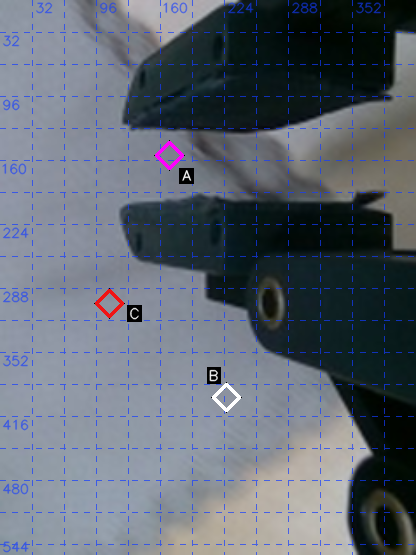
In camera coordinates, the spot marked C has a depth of 15.2cm.
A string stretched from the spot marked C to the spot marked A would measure 4.1cm.
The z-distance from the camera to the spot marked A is 13.4cm.
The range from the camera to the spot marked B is 14.3cm.
